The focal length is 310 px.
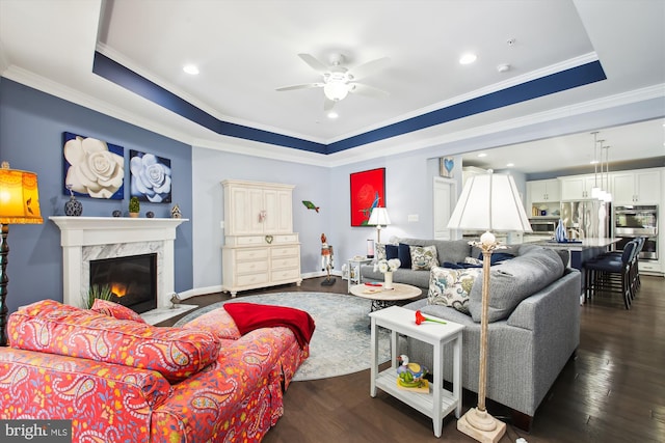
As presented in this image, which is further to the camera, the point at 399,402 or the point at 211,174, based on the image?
the point at 211,174

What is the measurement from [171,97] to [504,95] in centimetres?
410

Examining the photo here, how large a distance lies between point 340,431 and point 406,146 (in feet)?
15.1

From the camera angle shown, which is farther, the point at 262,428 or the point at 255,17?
the point at 255,17

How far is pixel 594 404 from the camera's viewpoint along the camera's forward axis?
204cm

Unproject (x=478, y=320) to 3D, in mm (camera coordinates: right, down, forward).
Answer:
(959, 649, 2012)

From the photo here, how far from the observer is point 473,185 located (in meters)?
1.78

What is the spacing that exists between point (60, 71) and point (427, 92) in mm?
3934

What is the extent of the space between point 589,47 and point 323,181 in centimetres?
478

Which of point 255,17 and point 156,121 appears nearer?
point 255,17

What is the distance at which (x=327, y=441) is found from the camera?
5.64 ft

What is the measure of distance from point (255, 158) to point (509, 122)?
415 cm

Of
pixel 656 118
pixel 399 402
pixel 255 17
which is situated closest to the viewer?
pixel 399 402

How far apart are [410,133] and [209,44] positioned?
122 inches

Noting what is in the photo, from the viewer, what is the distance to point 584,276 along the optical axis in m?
4.56

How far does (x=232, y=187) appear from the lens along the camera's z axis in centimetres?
512

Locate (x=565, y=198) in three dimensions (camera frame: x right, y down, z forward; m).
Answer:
(6.04, -0.59, 7.93)

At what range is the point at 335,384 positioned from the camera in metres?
2.31

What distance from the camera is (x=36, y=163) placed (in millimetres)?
2955

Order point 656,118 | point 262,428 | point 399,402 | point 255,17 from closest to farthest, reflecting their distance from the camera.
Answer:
point 262,428, point 399,402, point 255,17, point 656,118

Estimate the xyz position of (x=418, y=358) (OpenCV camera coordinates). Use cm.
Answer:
(62, 100, 222)

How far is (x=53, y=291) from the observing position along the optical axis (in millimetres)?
3076

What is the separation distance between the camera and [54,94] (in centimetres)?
307
